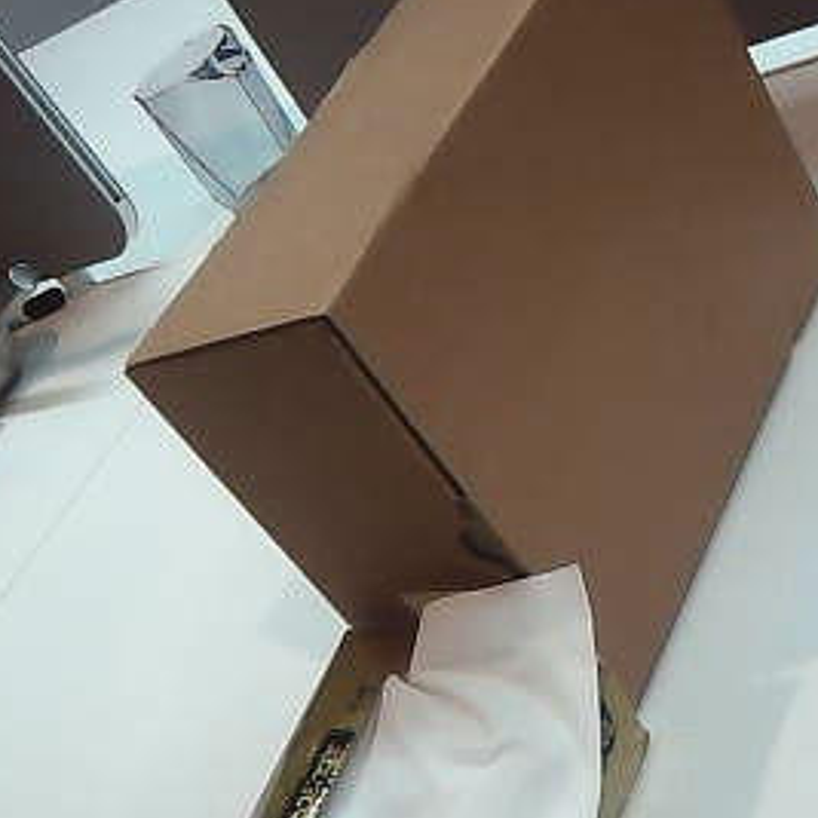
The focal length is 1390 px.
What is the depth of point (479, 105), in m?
0.395
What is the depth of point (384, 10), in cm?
73.0
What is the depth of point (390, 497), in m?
0.401
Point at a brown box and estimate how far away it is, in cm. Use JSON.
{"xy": [482, 344], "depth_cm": 39.2}
